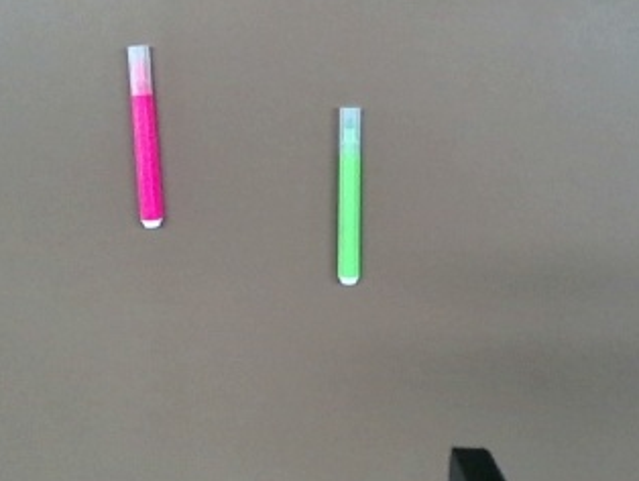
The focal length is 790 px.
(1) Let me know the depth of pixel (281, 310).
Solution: 0.607 m.
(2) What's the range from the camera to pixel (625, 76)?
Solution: 0.587 m.
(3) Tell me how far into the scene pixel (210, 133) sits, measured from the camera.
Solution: 0.574 m.
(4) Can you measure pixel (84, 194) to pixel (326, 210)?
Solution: 0.181 m.
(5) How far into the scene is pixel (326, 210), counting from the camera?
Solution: 0.593 m.
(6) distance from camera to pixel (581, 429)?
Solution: 0.645 m.
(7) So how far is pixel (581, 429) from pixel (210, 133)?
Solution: 0.372 m.
